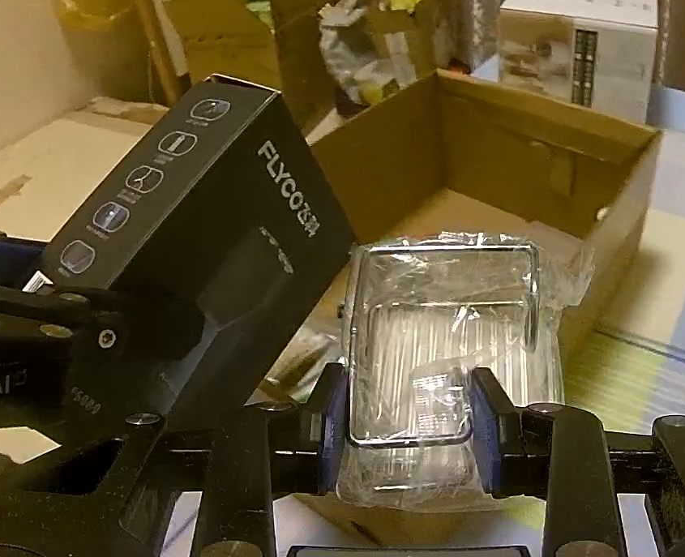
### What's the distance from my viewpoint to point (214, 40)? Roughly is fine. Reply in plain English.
It's roughly 1209 mm from the lens.

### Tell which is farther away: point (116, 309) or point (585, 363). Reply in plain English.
Point (585, 363) is further.

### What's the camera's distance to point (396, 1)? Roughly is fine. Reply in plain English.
1159 mm or so.

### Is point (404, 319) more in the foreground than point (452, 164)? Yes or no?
Yes

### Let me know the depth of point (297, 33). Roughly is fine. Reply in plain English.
About 1217 mm.

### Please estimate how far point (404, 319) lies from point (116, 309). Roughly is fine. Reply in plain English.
~74 mm

